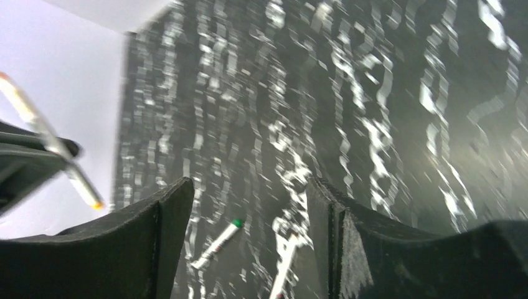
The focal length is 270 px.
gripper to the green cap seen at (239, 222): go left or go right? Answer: left
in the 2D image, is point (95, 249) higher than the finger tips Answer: no
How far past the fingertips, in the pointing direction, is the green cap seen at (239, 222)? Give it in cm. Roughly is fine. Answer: 9 cm
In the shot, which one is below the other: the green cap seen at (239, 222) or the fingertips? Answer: the green cap seen at (239, 222)
